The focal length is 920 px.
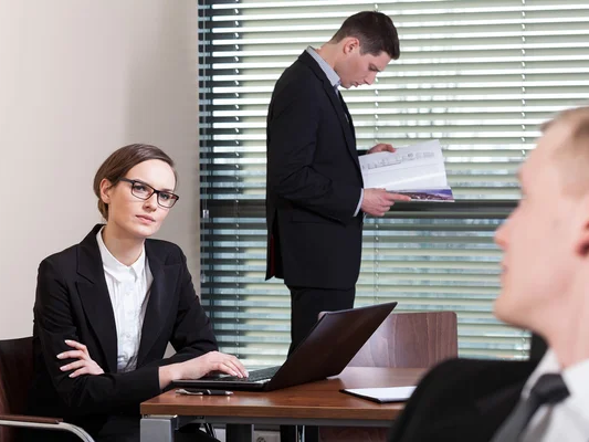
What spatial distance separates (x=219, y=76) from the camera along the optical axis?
15.1ft

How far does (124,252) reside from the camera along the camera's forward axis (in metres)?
2.77

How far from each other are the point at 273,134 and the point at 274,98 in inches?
6.0

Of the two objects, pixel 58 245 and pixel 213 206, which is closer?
pixel 58 245

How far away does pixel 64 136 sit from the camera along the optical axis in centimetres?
364

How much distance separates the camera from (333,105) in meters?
3.54

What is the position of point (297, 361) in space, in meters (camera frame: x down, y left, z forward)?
(0.33, -0.01, 2.15)

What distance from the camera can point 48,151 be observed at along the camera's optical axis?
353 cm

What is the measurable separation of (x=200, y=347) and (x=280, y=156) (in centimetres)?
87

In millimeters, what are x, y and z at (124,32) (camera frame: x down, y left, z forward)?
(-840, 758, 4116)

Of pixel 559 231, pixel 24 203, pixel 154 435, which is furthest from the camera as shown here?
pixel 24 203

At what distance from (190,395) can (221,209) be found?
251 cm

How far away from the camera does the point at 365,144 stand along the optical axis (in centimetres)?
442

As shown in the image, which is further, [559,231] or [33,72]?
[33,72]

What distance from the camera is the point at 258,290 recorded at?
4.56 meters

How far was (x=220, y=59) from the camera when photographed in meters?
4.62

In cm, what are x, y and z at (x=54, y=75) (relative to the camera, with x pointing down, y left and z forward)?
(-56, 93, 358)

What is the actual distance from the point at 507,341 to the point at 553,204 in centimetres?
351

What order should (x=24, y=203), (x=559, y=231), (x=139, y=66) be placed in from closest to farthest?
(x=559, y=231), (x=24, y=203), (x=139, y=66)

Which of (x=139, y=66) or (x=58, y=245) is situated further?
(x=139, y=66)

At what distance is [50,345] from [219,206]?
212 centimetres

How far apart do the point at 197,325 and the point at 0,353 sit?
0.62 m

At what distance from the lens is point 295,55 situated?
4.50 meters
